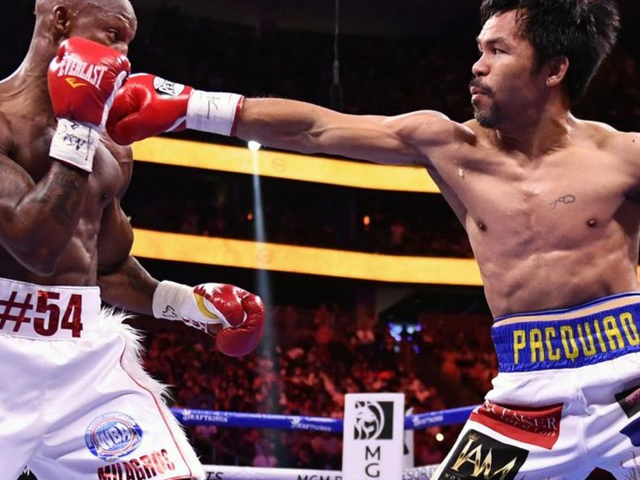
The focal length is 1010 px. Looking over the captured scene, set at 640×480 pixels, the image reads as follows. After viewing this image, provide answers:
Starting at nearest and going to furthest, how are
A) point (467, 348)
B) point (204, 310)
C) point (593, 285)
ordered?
point (593, 285)
point (204, 310)
point (467, 348)

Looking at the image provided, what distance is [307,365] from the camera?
10280 mm

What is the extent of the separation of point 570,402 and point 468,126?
668mm

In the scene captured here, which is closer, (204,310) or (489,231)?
(489,231)

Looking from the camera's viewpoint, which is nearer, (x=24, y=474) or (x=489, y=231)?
(x=489, y=231)

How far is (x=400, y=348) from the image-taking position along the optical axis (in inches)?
425

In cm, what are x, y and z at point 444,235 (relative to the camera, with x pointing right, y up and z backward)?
(158, 6, -1270)

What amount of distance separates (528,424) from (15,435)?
1.05 meters

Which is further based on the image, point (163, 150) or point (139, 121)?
point (163, 150)

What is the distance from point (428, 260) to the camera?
12338 mm

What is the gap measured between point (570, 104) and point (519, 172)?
0.91 ft

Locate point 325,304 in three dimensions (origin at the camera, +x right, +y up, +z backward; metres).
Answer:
(0.07, -0.80, -12.56)

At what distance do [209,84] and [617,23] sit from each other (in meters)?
9.59

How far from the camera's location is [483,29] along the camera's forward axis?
90.7 inches

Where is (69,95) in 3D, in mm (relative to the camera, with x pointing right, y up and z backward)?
(-527, 304, -2134)

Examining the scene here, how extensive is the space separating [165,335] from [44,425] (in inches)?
298

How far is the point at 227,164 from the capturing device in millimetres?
11511

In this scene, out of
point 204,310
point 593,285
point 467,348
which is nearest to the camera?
point 593,285

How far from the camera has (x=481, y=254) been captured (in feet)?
7.12

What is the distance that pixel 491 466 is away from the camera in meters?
1.98

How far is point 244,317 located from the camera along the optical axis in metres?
2.67

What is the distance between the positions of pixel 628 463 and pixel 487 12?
3.44 ft

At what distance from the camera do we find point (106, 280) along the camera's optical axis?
270 centimetres
